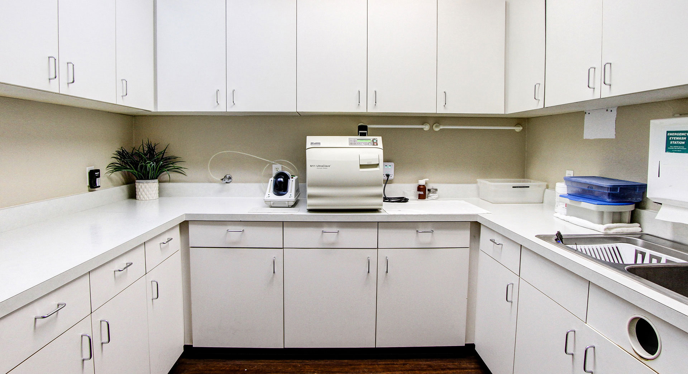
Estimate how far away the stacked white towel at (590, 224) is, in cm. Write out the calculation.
Opposite edges: (555, 217), (641, 228)
True size: about 37.9 cm
Size in pixels = sqrt((641 - 555)^2 + (228 - 217)^2) = 87 px
Focal length: about 350 px
Distance = focal length * true size / size in pixels = 350 * 37.9 / 87 = 152.5 cm
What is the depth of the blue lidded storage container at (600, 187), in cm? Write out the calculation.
Opposite edges: (563, 178), (646, 189)
True size: about 37.3 cm
Size in pixels = sqrt((646 - 563)^2 + (189 - 178)^2) = 84 px
Distance = focal length * true size / size in pixels = 350 * 37.3 / 84 = 155.4 cm
